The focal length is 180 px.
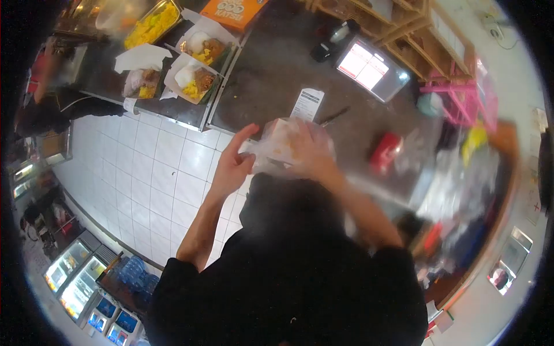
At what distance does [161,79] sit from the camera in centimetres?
46.6

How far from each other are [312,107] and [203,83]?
0.38m

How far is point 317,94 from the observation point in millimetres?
571

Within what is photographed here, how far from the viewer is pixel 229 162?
0.35m

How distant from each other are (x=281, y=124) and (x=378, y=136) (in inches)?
17.22

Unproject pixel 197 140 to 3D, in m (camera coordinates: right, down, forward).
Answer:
(-0.723, -0.266, 1.387)

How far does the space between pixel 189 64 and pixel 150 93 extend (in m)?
0.19

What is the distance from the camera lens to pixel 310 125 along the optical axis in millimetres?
489

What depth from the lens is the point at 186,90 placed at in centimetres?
51.6

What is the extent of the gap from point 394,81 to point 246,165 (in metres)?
0.60

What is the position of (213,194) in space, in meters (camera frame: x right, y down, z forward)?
(-0.138, 0.044, 0.338)

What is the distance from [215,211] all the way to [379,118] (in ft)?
2.19

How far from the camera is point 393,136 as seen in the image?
0.64 metres

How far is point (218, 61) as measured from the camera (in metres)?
0.51

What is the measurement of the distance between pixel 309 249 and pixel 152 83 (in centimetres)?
75.7

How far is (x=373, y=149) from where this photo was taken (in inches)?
26.57

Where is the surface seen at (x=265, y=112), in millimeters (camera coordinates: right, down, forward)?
(-56, -207, 595)

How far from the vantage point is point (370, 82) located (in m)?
0.53
